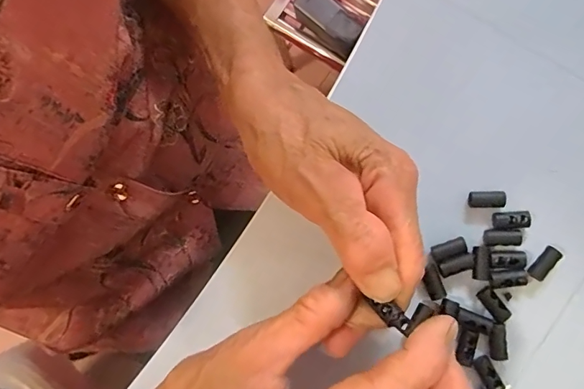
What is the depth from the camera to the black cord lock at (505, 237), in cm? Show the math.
Edge pixels: (482, 237), (523, 237)
Actual size across the line of sight ≈ 2.1 cm
Apparent size = 523 − 482 = 41 px
Focal length ≈ 430 px
Distance = focal length × actual size ÷ apparent size = 430 × 2.1 ÷ 41 = 22.0 cm
